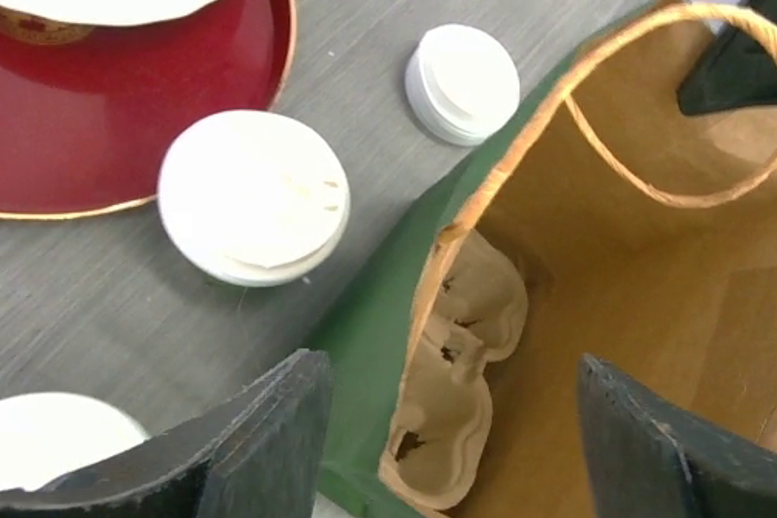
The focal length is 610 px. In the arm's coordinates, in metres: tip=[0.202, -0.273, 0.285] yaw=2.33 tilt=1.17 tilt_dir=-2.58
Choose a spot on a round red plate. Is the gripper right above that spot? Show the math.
Round red plate: at (79, 117)
Going straight down, the gripper lands at: (275, 412)
Error right in the image: about -0.131 m
Error up in the image: about 0.171 m
Image right, in the arm's axes = (cos(yaw), sin(yaw)) = (cos(2.33), sin(2.33)) = (-0.688, 0.725)
Image up, in the arm's axes = (-sin(yaw), cos(yaw)) = (-0.725, -0.688)
Move = error right * image right + error up * image up = -0.131 * (-0.688, 0.725) + 0.171 * (-0.725, -0.688) = (-0.034, -0.213) m
Target = tip + move = (0.202, -0.273) + (-0.034, -0.213) = (0.168, -0.486) m
Distance to move = sqrt((-0.034)^2 + (-0.213)^2) = 0.216 m
Lined up (within 0.02 m)? 0.216 >= 0.02, so no
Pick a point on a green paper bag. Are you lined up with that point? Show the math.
Green paper bag: at (699, 290)
Going straight down, the gripper lands at: (275, 412)
Error right in the image: about 0.173 m
Error up in the image: about 0.055 m
Image right, in the arm's axes = (cos(yaw), sin(yaw)) = (cos(2.33), sin(2.33)) = (-0.688, 0.725)
Image up, in the arm's axes = (-sin(yaw), cos(yaw)) = (-0.725, -0.688)
Move = error right * image right + error up * image up = 0.173 * (-0.688, 0.725) + 0.055 * (-0.725, -0.688) = (-0.159, 0.088) m
Target = tip + move = (0.202, -0.273) + (-0.159, 0.088) = (0.043, -0.185) m
Distance to move = sqrt((-0.159)^2 + 0.088^2) = 0.182 m
Lined up (within 0.02 m)? 0.182 >= 0.02, so no
